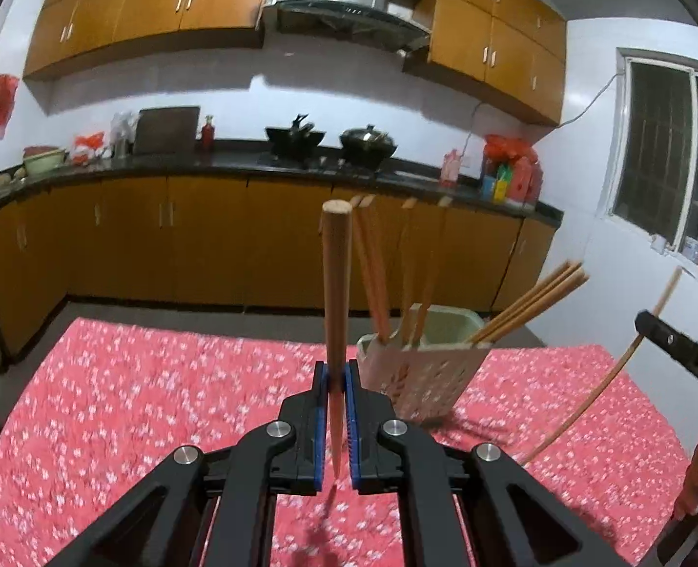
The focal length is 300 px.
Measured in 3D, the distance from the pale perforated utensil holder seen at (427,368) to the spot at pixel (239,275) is 129.2 cm.
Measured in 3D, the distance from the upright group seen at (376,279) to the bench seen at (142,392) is 31.4 cm.
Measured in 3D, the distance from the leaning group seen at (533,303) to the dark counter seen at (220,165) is 130.5 cm.
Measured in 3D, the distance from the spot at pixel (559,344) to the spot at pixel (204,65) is 286.7 cm.
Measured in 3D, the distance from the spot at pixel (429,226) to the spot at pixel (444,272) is 31.0 cm.
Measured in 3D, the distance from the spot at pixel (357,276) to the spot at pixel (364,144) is 69.7 cm.
